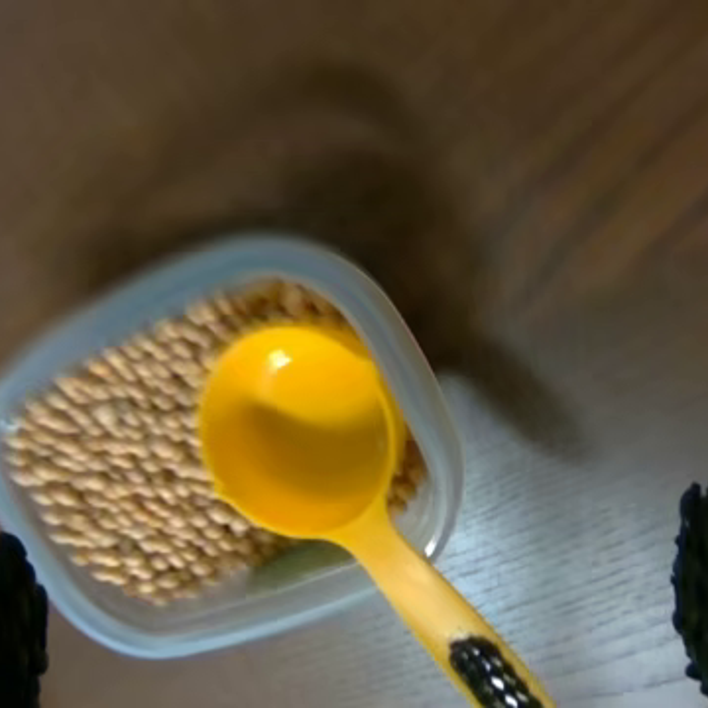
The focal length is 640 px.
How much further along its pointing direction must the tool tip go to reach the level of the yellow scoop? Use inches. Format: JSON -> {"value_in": 4.4}
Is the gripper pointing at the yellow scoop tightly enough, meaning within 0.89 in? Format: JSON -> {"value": false}
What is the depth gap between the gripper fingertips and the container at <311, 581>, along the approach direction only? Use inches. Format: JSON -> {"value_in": 3.5}
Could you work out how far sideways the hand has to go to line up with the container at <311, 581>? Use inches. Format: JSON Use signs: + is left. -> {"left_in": 0.3}
